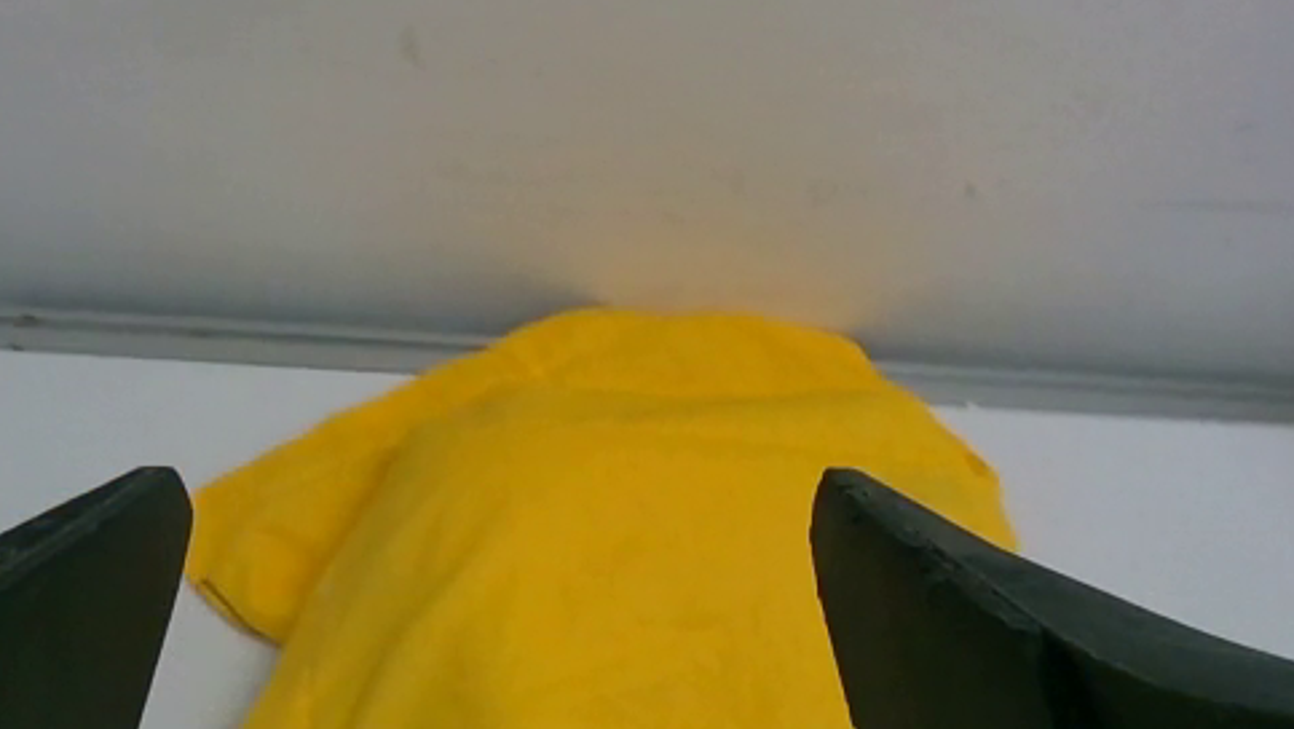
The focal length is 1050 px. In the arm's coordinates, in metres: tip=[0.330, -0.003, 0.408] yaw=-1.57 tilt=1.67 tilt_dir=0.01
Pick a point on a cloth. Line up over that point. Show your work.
Cloth: pixel (531, 580)
Spot straight below the gripper: below the image
Offset right in the image ≈ 0.050 m
Offset up in the image ≈ 0.186 m
Image right, in the arm's axes = (cos(yaw), sin(yaw)) = (cos(-1.57), sin(-1.57)) = (0.001, -1.000)
Image up, in the arm's axes = (-sin(yaw), cos(yaw)) = (1.000, 0.001)
Move = offset right × image right + offset up × image up = 0.050 × (0.001, -1.000) + 0.186 × (1.000, 0.001) = (0.186, -0.050) m
New position = tip + move = (0.330, -0.003) + (0.186, -0.050) = (0.516, -0.053) m
Length of the move = √(0.186² + (-0.050)²) = 0.193 m
Lined up to begin with (within 0.02 m)? 0.193 ≥ 0.02, so no
